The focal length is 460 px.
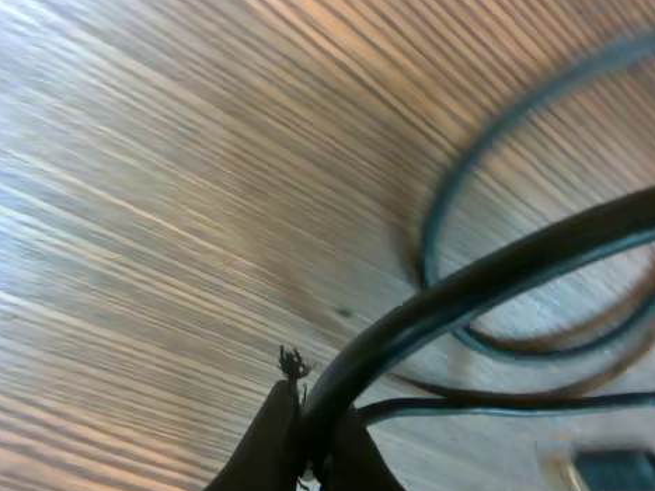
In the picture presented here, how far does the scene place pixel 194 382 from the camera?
5.30 inches

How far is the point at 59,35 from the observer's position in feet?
0.314

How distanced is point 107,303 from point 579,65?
0.144 metres

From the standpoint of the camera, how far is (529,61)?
122 millimetres

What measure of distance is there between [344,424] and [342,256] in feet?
0.204

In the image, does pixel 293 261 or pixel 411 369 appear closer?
pixel 293 261

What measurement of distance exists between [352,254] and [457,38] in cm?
6.3

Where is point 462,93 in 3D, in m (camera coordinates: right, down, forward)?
(0.035, -0.040, 0.121)

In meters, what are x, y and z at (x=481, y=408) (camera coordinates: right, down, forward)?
(0.055, 0.059, 0.165)

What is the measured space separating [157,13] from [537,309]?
14.1 cm

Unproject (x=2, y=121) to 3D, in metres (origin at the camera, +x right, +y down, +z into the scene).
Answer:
(-0.073, -0.028, 0.099)

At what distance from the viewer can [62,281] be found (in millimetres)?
115

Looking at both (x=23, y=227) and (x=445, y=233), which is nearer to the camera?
(x=23, y=227)

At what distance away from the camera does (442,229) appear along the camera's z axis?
134mm

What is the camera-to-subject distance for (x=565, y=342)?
16.3 centimetres

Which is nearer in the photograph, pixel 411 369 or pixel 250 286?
pixel 250 286

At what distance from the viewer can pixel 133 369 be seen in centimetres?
12.9

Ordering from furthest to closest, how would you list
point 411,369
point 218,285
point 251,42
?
point 411,369, point 218,285, point 251,42

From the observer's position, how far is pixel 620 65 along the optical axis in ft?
0.421

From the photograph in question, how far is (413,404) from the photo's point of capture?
156 mm

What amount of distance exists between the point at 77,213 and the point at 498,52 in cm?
11.5

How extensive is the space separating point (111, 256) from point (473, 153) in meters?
0.101

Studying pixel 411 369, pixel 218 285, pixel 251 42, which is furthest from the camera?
pixel 411 369
